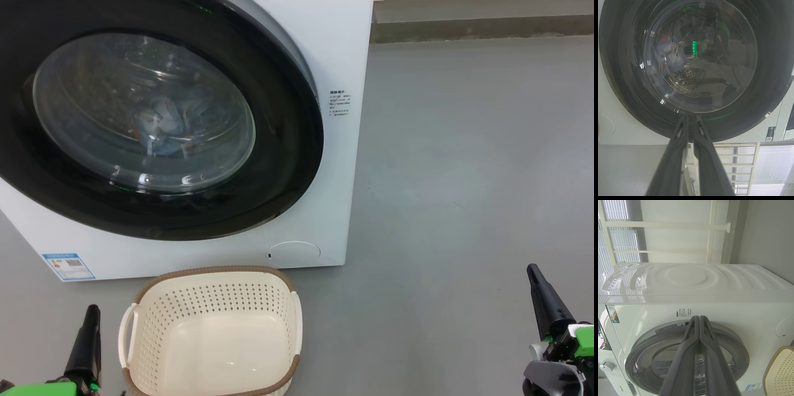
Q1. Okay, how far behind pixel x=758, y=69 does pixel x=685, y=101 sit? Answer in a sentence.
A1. That's about 7.9cm.

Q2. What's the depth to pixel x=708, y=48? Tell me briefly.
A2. About 38.5cm.

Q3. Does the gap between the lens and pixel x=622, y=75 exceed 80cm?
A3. no

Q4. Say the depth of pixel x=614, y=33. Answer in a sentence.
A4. That's 30.3cm.

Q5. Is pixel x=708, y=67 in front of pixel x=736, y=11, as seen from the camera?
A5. no

